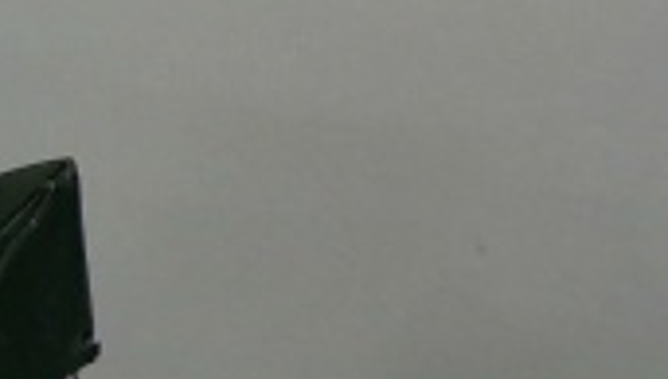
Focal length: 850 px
What's the camera depth reading for the surface at (115, 142)? No need to be exact.
Answer: 19 cm.
Along the viewing direction, how far away is the surface at (25, 252)? No need to be exact.
Answer: 8 cm.
Judging from the image, how far is the surface at (115, 142) from the surface at (25, 252)? No need to be exact.
Answer: 12 cm.
Quick one: depth of the surface at (220, 48)? No need to be exact.
Answer: 21 cm.
which of the surface at (80, 25) and the surface at (337, 162) does the camera see from farther away
Answer: The surface at (80, 25).
Could you estimate how far the surface at (408, 25) is from the camera? No need to be exact.
Answer: 21 cm.
Guess how far the surface at (505, 21) is from the lens. No need to be exact.
Answer: 21 cm.
Judging from the image, how far is the surface at (408, 25) from the surface at (337, 162)? No need to be exact.
Answer: 5 cm.
